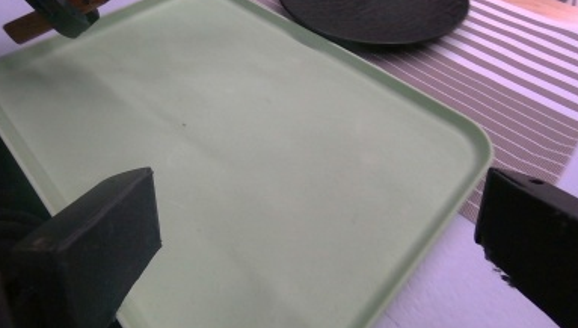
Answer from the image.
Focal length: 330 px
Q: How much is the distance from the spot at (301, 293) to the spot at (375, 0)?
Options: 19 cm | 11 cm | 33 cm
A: 33 cm
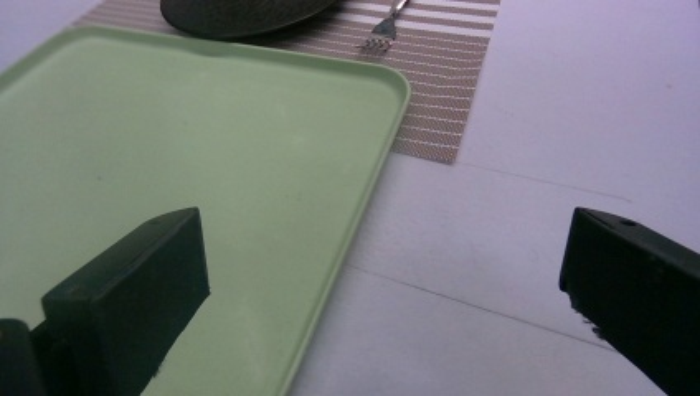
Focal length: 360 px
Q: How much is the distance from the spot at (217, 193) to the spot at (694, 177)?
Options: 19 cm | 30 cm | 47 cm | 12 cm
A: 30 cm
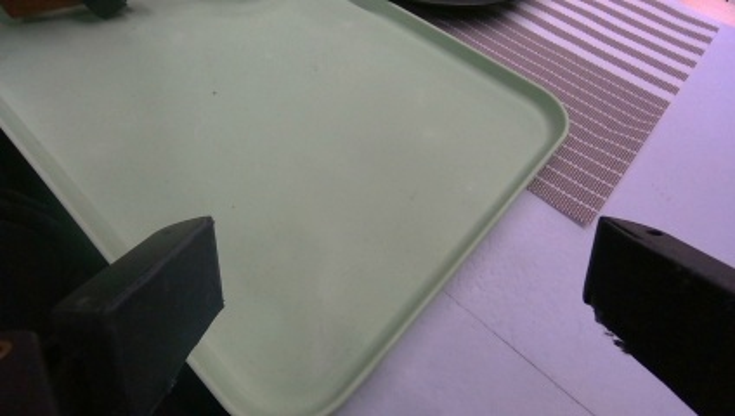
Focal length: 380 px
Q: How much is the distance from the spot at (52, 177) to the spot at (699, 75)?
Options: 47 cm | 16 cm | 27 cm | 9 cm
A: 47 cm
